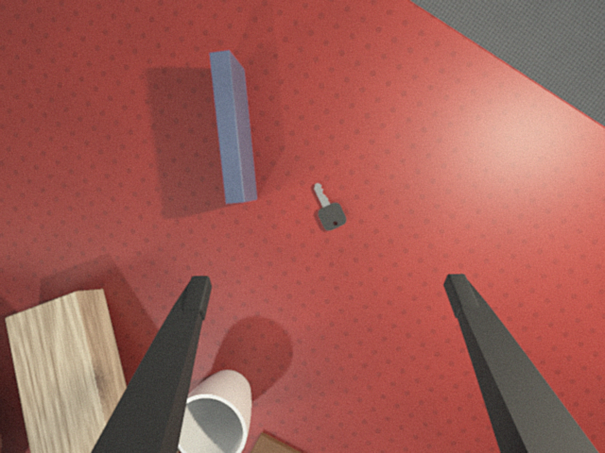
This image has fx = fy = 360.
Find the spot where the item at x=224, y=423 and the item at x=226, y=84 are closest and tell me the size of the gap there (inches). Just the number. 5.8
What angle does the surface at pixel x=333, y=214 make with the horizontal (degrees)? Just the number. 0
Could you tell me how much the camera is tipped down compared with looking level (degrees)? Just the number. 82
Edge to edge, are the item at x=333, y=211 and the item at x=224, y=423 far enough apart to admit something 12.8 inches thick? No
